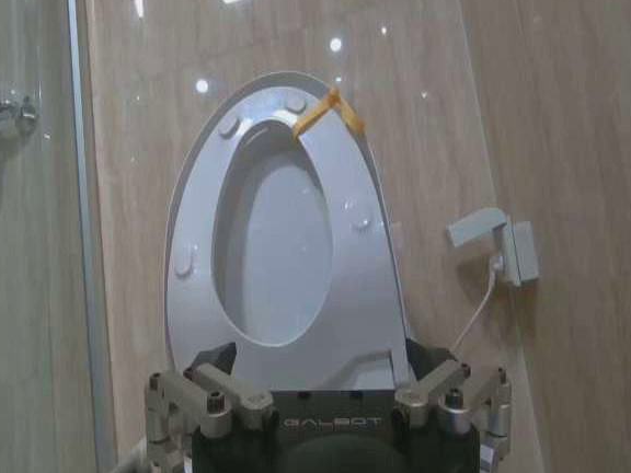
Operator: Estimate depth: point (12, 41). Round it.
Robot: 105 cm
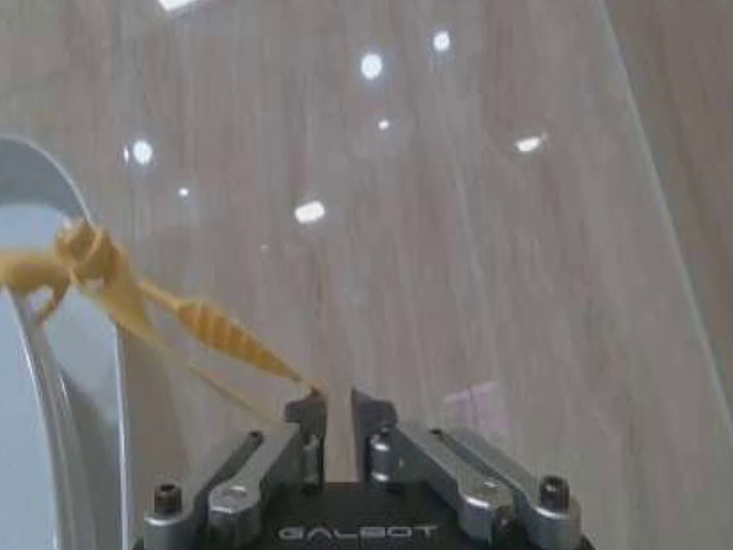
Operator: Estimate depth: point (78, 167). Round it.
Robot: 57 cm
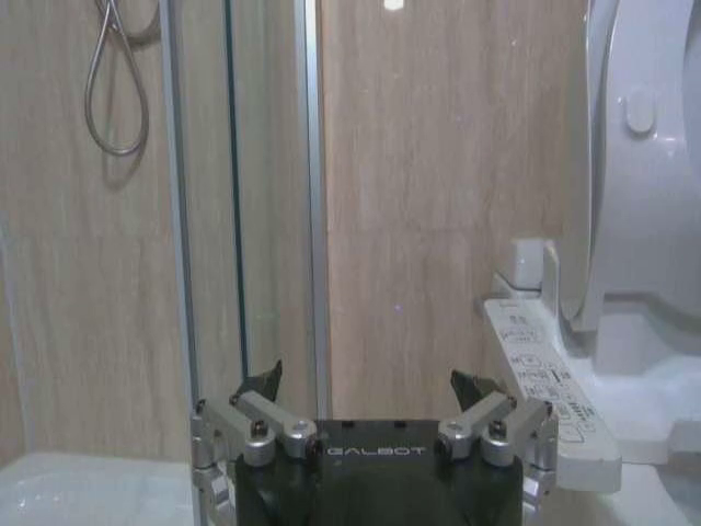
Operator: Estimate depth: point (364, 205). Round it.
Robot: 76 cm
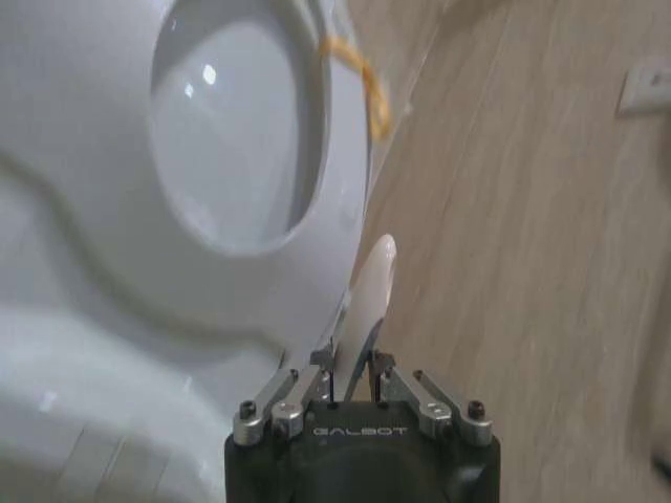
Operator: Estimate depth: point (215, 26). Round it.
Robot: 41 cm
